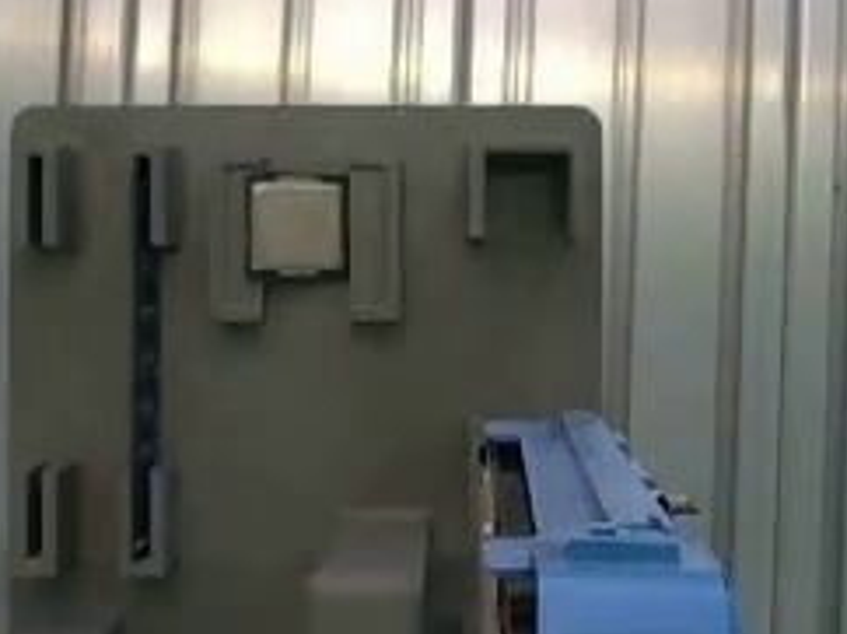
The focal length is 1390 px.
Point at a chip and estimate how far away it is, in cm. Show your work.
Position in the image: (299, 225)
Endpoints: (297, 176), (297, 278)
Span in the image = 278 - 176 = 102 px
Actual span ~ 3.5 cm
Distance from the camera = focal length * actual span / span in the image = 1390 * 3.5 / 102 = 47.7 cm
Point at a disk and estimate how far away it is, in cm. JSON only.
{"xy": [607, 600], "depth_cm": 12.1}
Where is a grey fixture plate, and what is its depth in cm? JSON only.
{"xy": [313, 390], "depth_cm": 48.7}
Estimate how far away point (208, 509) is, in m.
0.485
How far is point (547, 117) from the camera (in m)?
0.492
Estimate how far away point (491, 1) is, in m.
0.501
